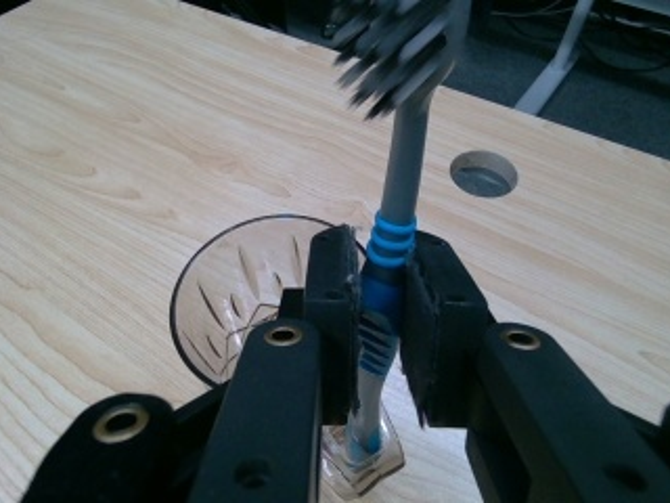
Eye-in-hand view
Relative to the camera, pixel (3, 164) is deeper than pixel (417, 68) by 0.291 metres.
Between pixel (199, 351) and pixel (128, 200), the more distant from the lens is pixel (128, 200).
Pixel (359, 168) sits 0.346 metres from the camera.
Of pixel (348, 334) and pixel (128, 256), the shallower in depth is pixel (348, 334).
Going straight from pixel (417, 68) to pixel (128, 256) covers 0.279 metres.
